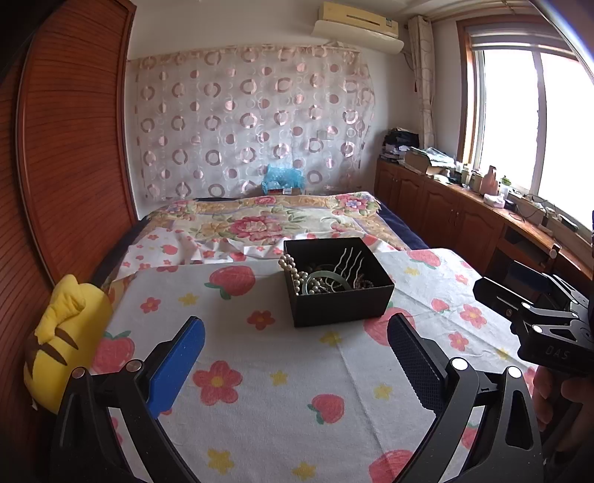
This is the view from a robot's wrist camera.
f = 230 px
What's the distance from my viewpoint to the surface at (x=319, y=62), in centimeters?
around 153.7 centimeters
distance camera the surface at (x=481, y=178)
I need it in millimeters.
around 1206 millimeters
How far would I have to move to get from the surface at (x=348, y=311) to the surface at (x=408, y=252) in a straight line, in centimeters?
around 25.0 centimeters
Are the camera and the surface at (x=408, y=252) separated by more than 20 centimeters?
yes
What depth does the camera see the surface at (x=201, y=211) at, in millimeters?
around 1266 millimeters
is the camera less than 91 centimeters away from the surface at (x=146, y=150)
no
